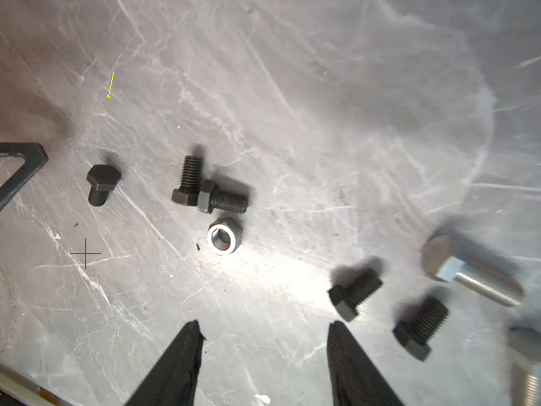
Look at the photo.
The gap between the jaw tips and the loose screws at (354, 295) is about 102 mm.
